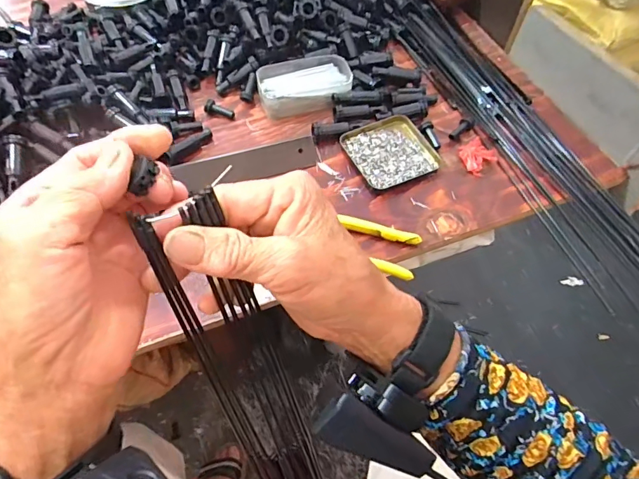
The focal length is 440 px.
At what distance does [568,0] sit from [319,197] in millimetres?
1492

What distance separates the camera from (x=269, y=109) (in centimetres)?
55.9

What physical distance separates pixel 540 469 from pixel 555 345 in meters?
1.030

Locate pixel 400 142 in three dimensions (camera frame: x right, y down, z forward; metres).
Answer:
(0.101, -0.121, 0.543)

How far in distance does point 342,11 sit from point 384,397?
555 mm

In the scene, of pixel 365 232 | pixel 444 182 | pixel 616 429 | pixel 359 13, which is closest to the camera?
pixel 365 232

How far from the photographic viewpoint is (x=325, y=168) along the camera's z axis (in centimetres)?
52.4

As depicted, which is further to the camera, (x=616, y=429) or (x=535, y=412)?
(x=616, y=429)

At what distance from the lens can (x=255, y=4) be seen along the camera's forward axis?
1.949 ft

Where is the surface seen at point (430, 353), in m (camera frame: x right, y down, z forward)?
(0.064, 0.065, 0.250)

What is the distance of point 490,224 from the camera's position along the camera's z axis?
1.596 ft

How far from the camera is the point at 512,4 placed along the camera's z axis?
60.3 centimetres

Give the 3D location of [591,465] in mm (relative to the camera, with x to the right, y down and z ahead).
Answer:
(165, 137, 265)

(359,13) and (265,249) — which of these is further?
(359,13)

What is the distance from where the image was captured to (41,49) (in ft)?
1.679

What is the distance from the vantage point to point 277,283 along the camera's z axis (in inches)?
8.27

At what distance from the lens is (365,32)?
0.613 m

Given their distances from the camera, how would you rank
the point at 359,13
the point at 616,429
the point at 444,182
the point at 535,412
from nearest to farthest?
the point at 535,412 → the point at 444,182 → the point at 359,13 → the point at 616,429

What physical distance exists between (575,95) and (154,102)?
54.2 centimetres

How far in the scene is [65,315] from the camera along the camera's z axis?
178 millimetres

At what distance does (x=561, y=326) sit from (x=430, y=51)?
2.871 feet

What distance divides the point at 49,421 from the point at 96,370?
26 millimetres

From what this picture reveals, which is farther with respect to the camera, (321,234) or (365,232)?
(365,232)
